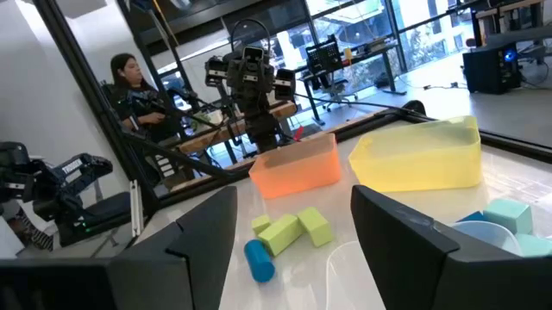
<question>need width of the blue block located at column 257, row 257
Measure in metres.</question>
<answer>About 0.028 meters</answer>
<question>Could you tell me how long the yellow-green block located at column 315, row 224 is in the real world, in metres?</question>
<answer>About 0.061 meters</answer>
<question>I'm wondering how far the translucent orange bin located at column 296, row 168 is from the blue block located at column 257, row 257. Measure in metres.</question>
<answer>About 0.217 meters</answer>
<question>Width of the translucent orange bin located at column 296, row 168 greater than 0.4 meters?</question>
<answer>No</answer>
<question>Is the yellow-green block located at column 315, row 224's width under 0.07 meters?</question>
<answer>Yes</answer>
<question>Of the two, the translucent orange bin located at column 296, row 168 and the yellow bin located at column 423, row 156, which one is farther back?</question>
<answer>The translucent orange bin</answer>
